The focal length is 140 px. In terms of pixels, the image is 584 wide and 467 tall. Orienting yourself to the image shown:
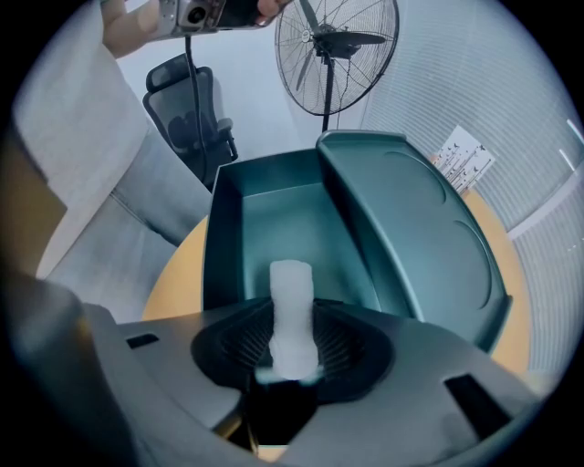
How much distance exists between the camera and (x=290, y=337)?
0.09m

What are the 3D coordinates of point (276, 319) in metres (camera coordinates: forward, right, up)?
(0.099, -0.014, -0.071)

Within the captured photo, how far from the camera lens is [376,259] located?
0.10m

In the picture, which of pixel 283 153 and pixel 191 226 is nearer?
pixel 283 153

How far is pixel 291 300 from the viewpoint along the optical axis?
0.334 feet

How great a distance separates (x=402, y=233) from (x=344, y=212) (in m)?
0.07

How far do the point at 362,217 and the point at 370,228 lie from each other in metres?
0.01

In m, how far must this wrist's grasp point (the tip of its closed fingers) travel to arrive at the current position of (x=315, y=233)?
0.08

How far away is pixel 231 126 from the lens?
22.93 inches

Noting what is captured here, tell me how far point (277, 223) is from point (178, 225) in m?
0.23

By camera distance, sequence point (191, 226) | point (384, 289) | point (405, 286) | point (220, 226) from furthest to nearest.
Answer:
1. point (191, 226)
2. point (220, 226)
3. point (384, 289)
4. point (405, 286)

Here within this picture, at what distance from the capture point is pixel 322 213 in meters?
0.16

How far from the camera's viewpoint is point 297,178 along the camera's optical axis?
0.576ft

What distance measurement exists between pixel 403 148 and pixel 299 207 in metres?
0.16

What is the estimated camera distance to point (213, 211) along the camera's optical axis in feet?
0.37

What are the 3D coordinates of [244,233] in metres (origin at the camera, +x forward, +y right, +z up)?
(0.160, -0.058, -0.002)

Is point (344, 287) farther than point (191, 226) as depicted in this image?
No

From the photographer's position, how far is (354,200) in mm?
105

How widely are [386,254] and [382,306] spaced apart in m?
0.06

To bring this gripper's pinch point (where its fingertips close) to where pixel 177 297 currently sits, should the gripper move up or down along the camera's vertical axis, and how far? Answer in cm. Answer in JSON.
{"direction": "down", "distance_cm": 2.5}

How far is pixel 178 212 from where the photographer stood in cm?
22.6

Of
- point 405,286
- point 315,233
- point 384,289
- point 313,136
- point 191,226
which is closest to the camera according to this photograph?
point 405,286

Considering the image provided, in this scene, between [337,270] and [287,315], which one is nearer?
[287,315]

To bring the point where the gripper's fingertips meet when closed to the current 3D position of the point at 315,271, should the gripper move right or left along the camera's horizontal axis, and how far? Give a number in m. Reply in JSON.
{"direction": "right", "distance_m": 0.029}

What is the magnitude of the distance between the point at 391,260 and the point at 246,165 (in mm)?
163

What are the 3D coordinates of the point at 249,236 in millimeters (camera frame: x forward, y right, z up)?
(157, -51, -5)

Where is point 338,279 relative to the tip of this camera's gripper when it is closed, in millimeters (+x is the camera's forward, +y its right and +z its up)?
(21, 52, 6)
